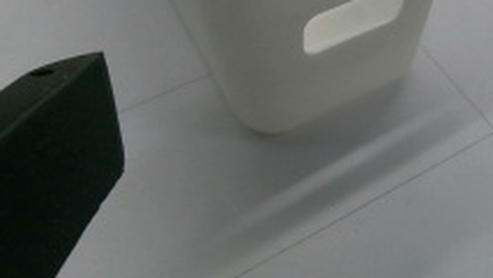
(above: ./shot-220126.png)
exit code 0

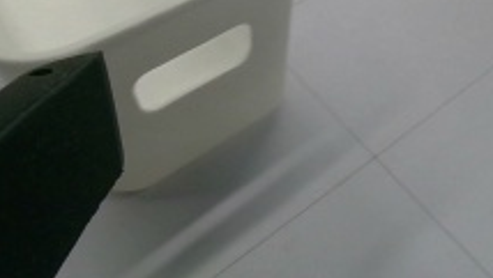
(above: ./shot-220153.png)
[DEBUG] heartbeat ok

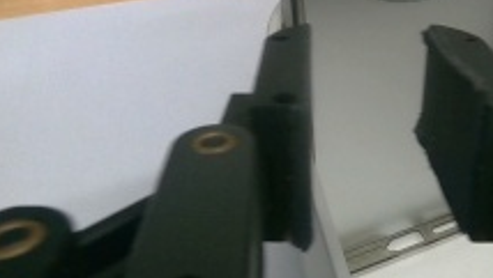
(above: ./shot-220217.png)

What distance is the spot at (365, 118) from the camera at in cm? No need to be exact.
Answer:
The spot at (365, 118) appears at a camera distance of 16cm.
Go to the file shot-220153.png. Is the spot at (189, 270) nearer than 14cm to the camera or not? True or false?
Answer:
false
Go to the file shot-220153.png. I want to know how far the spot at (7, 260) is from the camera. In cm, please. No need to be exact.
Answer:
The z-distance from the camera to the spot at (7, 260) is 7cm.
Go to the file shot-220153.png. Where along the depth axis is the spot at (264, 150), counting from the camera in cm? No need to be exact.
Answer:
The range from the camera to the spot at (264, 150) is 22cm.
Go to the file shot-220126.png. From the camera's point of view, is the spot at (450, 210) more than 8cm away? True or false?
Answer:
true
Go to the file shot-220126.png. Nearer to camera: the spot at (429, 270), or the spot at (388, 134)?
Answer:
Out of the spot at (429, 270) and the spot at (388, 134), closest to the camera is the spot at (429, 270).
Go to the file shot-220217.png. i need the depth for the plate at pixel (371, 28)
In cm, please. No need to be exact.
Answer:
In camera coordinates, the plate at pixel (371, 28) has a depth of 13cm.
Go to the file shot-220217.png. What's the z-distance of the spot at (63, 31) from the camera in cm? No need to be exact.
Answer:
The range from the camera to the spot at (63, 31) is 24cm.
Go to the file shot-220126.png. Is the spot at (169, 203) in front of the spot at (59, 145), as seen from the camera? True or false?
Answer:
false
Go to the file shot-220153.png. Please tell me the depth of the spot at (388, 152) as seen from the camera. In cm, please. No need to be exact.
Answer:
From the lens, the spot at (388, 152) is about 21cm away.
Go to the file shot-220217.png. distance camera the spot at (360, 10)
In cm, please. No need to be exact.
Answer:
Seen from the camera, the spot at (360, 10) lies at a depth of 13cm.
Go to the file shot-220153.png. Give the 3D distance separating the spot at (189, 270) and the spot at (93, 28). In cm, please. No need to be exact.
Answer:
The 3D distance between the spot at (189, 270) and the spot at (93, 28) comes to 13cm.
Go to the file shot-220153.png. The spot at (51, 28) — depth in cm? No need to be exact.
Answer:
The spot at (51, 28) lies at roughly 26cm from the camera.
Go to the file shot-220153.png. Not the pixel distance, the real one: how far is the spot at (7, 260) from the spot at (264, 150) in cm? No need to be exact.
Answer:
The actual distance between the spot at (7, 260) and the spot at (264, 150) is close to 15cm.
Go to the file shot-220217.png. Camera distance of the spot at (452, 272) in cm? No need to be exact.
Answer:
The camera sees the spot at (452, 272) at a depth of 19cm.
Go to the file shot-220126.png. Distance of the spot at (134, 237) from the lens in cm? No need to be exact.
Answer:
The spot at (134, 237) appears at a camera distance of 21cm.
